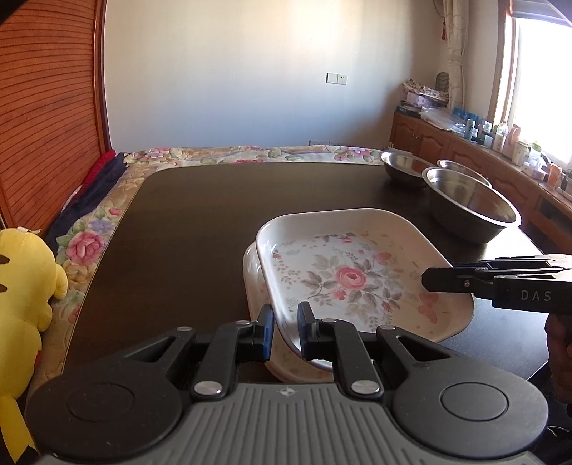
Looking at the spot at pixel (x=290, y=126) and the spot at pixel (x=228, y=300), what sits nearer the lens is the spot at pixel (x=228, y=300).
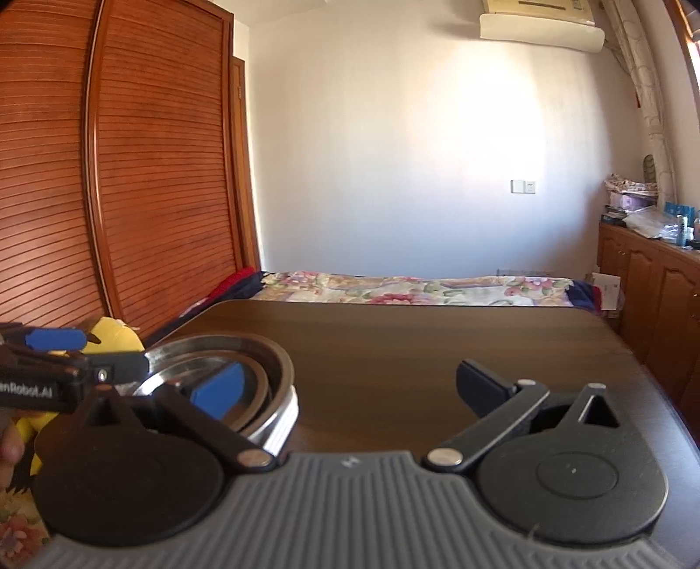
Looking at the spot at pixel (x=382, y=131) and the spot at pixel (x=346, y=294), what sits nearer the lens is the spot at pixel (x=346, y=294).
